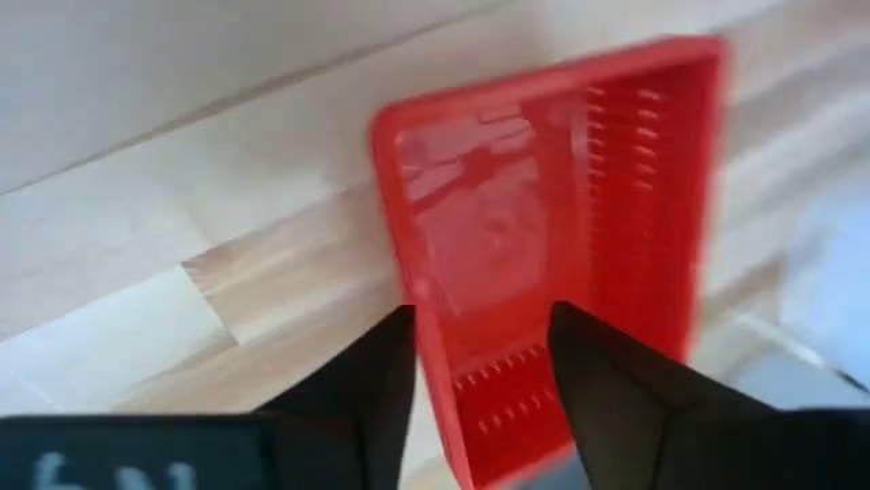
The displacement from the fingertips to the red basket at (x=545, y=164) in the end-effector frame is 4 centimetres right, 2 centimetres up and 11 centimetres forward.
